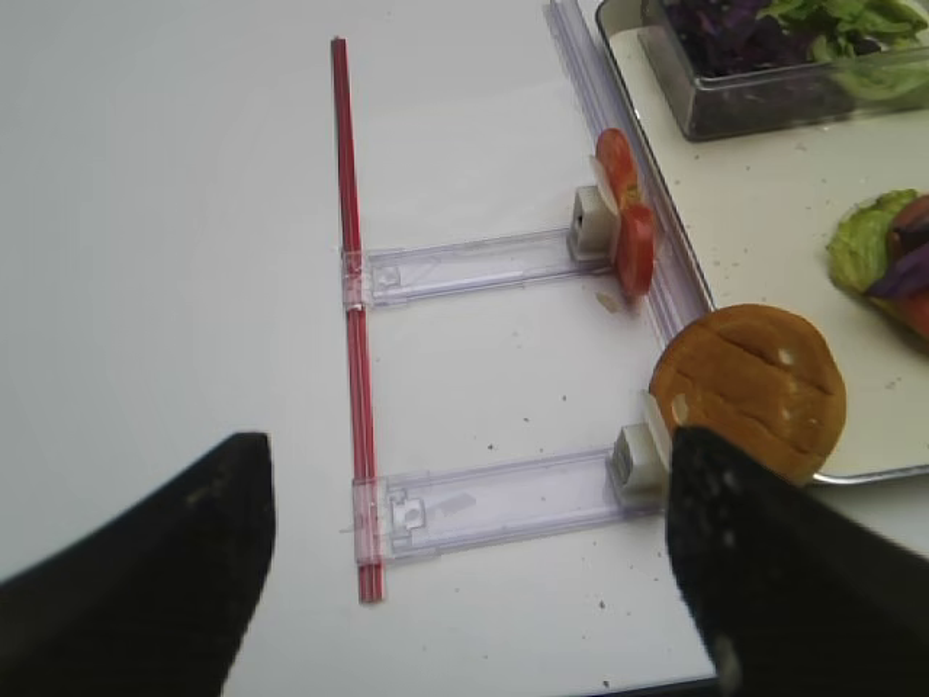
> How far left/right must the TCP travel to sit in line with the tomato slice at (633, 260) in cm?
right 8
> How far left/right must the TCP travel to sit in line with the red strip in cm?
left 6
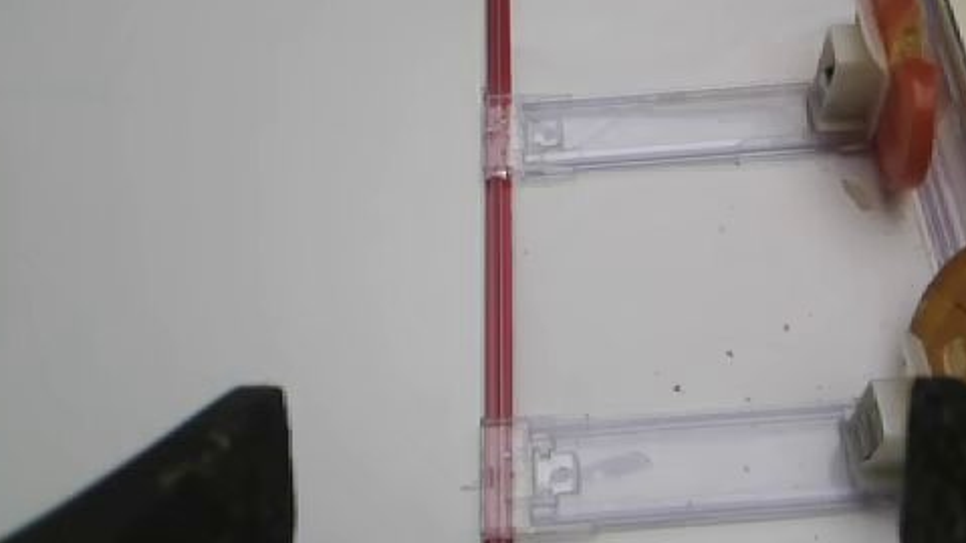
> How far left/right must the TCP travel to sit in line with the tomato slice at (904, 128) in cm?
right 11
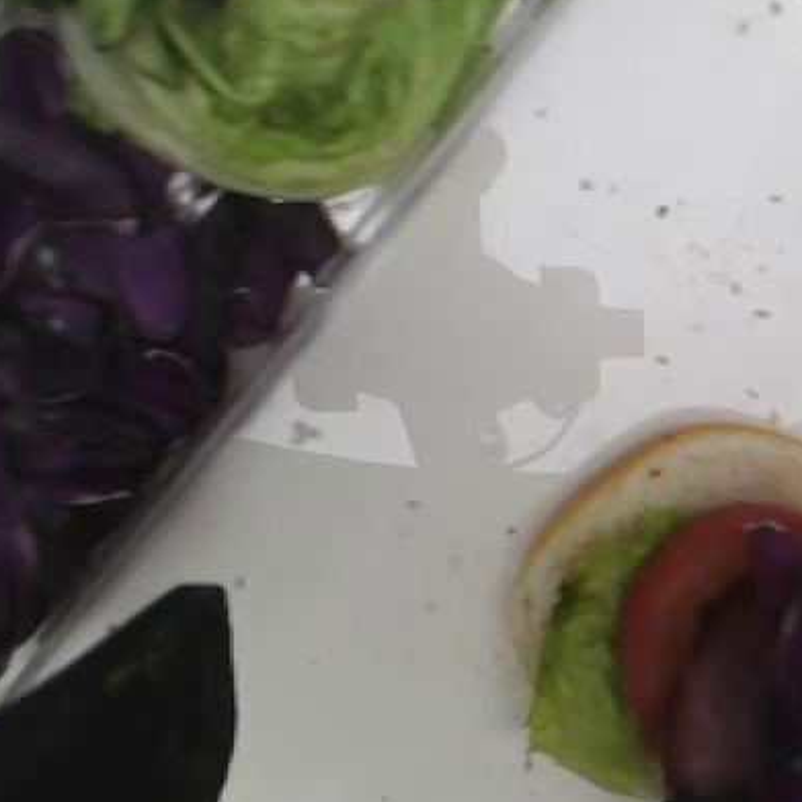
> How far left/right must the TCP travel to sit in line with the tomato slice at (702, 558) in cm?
right 4
